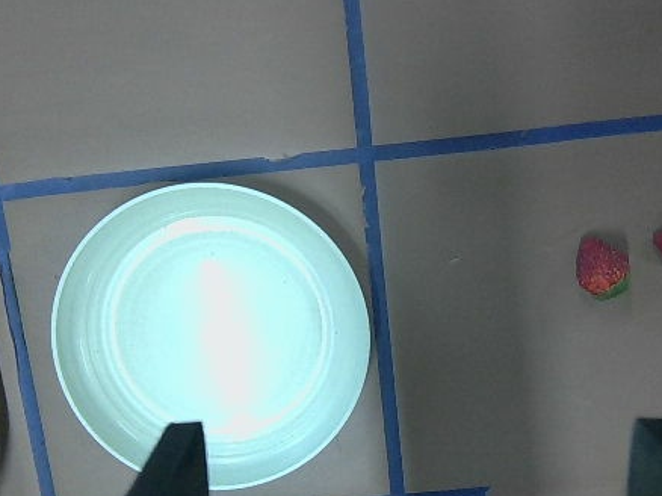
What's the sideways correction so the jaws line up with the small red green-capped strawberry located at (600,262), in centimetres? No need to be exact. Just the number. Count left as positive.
-13
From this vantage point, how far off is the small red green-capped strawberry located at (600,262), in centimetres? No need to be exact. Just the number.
43
